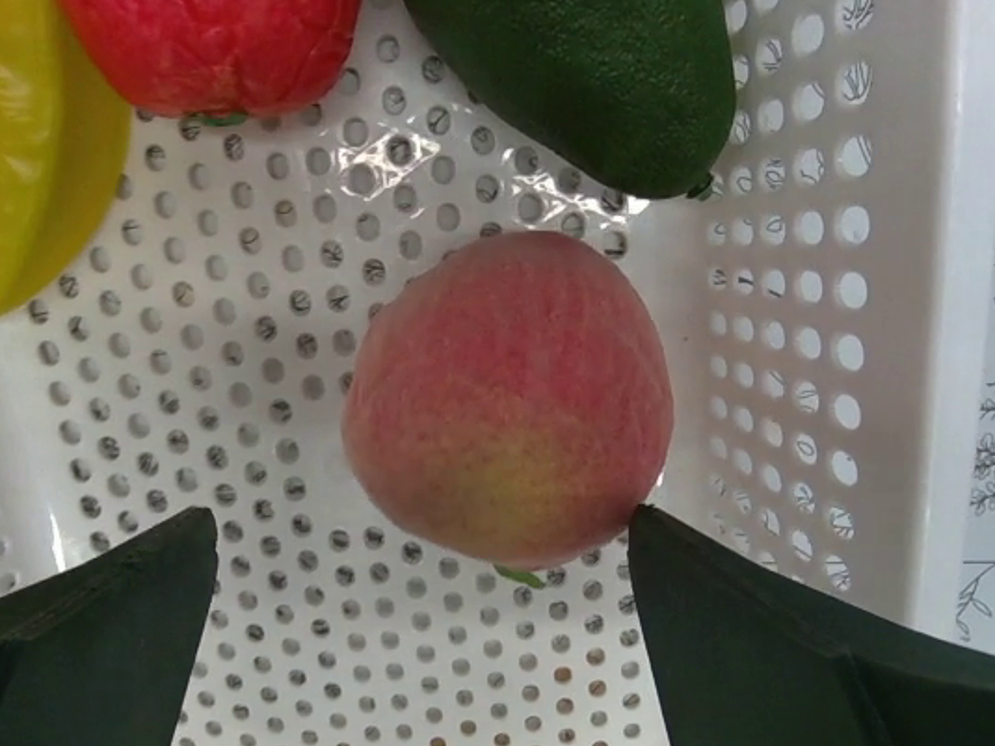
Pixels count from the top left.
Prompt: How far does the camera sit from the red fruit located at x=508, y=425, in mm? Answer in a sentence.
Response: That's 134 mm.

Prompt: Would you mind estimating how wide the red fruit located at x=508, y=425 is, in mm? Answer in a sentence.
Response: I'd estimate 66 mm.

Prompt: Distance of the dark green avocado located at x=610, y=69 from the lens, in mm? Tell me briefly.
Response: 135 mm or so.

